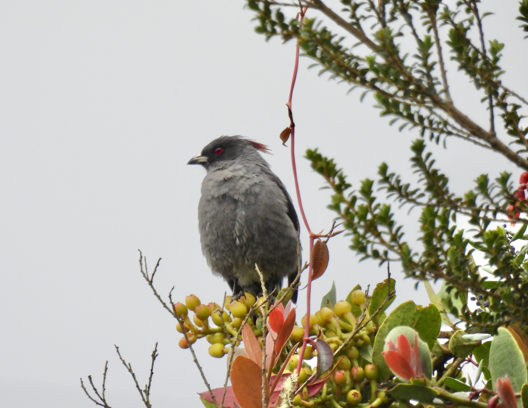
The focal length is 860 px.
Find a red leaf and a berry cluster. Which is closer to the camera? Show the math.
Red leaf: pixel (251, 346), depth ≈ 72.6 cm
Berry cluster: pixel (217, 318), depth ≈ 79.9 cm
Compare the depths: 72.6 < 79.9
Answer: red leaf
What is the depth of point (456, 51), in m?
0.652
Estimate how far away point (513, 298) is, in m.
0.640
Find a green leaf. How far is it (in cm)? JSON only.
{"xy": [408, 319], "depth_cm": 71.7}
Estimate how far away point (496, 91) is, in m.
0.657
